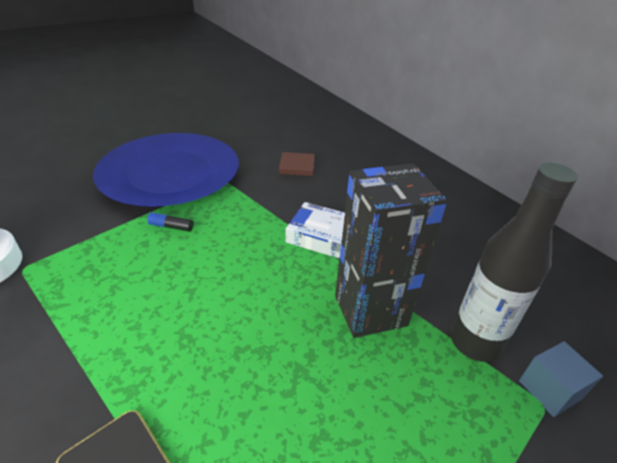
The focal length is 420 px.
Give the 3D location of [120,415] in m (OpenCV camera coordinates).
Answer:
(-0.183, 0.179, 0.411)

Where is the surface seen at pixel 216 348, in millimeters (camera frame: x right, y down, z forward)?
(-103, 132, 473)

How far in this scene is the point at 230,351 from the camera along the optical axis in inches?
18.55

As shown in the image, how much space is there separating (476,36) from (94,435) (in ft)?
2.471

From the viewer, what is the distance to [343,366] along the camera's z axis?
18.22 inches

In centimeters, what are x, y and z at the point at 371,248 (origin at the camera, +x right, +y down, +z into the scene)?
(6.0, 1.6, 40.1)

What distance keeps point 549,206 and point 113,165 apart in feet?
2.204

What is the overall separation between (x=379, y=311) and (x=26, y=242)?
1.638 feet

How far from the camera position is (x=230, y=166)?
0.746m

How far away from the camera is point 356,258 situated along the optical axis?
440 millimetres

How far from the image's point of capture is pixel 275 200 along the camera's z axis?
0.699 m

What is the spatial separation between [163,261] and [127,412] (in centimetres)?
21.7

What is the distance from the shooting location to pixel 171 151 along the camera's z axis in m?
0.796

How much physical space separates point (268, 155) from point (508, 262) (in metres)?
0.527

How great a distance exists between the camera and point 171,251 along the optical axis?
59.2cm

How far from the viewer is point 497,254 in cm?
39.6

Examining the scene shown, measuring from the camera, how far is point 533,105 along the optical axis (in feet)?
2.116
